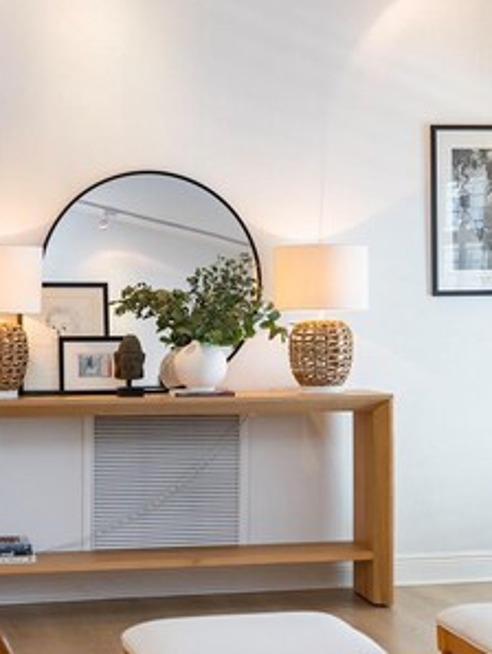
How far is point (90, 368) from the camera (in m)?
5.488
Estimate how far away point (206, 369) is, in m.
5.383
